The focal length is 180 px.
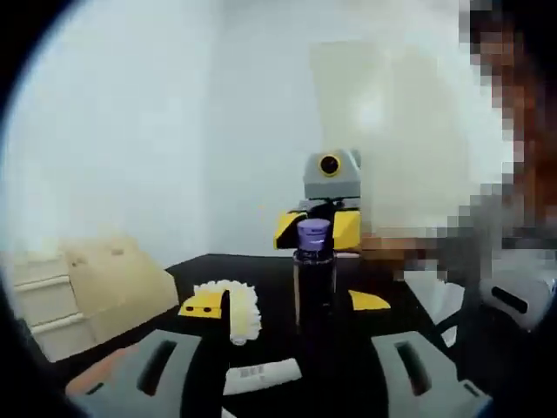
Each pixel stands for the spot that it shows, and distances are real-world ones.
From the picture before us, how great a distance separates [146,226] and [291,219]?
0.529 metres

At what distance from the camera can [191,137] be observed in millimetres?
660

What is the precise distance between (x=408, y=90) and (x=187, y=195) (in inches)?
37.13

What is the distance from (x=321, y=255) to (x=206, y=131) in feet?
2.557

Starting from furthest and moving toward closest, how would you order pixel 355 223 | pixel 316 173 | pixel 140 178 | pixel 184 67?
pixel 184 67, pixel 140 178, pixel 316 173, pixel 355 223

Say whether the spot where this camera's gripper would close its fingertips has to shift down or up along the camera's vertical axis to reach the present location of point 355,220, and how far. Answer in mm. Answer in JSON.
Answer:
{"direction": "up", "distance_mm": 42}

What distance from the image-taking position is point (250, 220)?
67.3 cm

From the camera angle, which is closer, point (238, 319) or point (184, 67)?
point (238, 319)

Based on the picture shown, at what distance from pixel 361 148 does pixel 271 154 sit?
12.28 inches

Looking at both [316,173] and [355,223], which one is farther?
[316,173]

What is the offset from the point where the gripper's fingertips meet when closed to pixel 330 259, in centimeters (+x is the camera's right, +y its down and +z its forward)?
(3.7, -1.5, 0.1)

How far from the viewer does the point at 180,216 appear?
61.1cm

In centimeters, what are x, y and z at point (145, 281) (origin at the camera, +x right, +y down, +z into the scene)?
(-27.9, 14.7, 28.0)

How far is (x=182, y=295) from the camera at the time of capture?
342mm

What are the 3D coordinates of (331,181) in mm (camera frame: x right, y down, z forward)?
(60, -34, 220)

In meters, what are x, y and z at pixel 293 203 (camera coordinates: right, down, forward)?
(0.038, -0.021, 0.621)

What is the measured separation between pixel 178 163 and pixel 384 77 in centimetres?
84.1

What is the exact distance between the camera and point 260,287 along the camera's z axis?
0.405m

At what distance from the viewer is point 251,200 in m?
0.667

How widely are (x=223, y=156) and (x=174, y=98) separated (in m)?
0.329

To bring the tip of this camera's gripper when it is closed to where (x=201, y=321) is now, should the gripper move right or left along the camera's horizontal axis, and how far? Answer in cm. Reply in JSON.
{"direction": "left", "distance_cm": 3.4}

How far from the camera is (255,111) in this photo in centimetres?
64.1

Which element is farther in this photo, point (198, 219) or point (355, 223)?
point (198, 219)

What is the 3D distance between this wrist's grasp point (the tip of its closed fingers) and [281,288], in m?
0.301

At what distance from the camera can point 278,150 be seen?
0.625 meters

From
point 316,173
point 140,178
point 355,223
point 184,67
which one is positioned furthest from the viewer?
point 184,67

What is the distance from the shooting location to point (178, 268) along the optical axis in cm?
52.2
